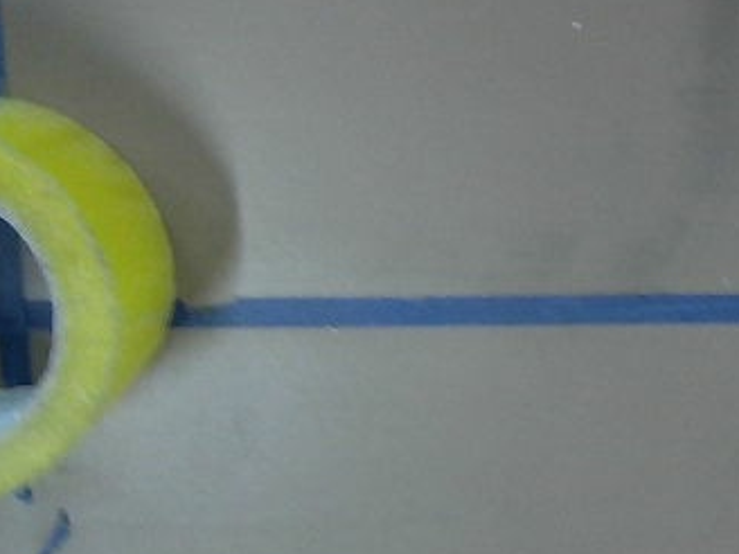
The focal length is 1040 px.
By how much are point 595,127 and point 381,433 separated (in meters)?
0.12

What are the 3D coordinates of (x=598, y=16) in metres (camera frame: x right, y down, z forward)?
(0.067, -0.077, 0.298)

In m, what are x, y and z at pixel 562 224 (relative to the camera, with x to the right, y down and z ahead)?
(0.059, -0.016, 0.317)

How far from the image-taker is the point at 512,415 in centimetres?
33.6

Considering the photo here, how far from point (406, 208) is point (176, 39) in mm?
85

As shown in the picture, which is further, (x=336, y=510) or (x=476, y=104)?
(x=336, y=510)

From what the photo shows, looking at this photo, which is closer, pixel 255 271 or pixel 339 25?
pixel 339 25

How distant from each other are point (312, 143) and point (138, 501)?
134 millimetres

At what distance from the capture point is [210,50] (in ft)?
1.04

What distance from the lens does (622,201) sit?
31.2 centimetres

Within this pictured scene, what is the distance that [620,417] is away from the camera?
33.1cm

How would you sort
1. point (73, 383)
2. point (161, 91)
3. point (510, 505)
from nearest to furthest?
point (73, 383) → point (161, 91) → point (510, 505)

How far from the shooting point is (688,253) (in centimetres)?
31.4

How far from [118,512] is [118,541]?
11mm

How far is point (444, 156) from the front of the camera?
0.32 meters

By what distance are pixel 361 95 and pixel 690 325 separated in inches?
4.92

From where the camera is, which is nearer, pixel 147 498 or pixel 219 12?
pixel 219 12

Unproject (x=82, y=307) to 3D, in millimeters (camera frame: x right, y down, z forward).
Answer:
(-76, 8, 294)

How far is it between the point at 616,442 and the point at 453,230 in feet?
0.29

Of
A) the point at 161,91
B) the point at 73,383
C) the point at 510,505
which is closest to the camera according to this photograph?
the point at 73,383

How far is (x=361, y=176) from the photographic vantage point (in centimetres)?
32.1

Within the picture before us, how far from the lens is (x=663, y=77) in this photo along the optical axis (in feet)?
0.99

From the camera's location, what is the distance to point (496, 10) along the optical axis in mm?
302
